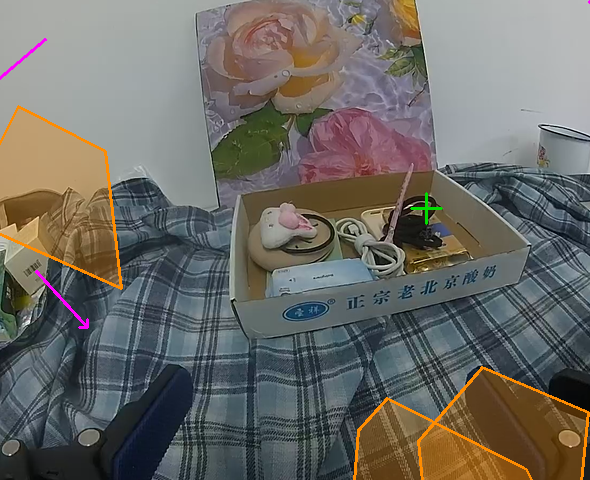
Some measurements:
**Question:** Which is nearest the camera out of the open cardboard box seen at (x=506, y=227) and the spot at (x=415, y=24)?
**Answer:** the open cardboard box seen at (x=506, y=227)

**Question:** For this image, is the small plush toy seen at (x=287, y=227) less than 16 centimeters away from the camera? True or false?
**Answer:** false

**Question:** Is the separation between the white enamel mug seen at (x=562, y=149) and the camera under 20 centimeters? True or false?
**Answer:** false

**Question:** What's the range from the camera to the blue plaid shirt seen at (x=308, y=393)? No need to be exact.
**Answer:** 18 centimeters

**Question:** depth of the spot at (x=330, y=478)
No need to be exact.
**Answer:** 13 centimeters

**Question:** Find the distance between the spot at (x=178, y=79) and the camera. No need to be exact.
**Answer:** 40 centimeters

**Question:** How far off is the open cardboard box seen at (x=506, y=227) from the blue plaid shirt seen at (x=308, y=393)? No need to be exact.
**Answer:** 22 centimeters

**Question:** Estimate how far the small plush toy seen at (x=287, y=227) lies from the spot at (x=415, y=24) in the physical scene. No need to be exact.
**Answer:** 34 centimeters

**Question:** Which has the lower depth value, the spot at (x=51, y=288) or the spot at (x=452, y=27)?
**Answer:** the spot at (x=51, y=288)

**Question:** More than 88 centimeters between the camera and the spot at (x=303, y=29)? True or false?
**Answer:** false

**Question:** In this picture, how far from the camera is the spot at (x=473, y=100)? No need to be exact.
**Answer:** 45 centimeters

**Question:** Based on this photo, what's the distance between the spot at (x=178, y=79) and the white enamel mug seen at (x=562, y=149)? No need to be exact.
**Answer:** 57 centimeters

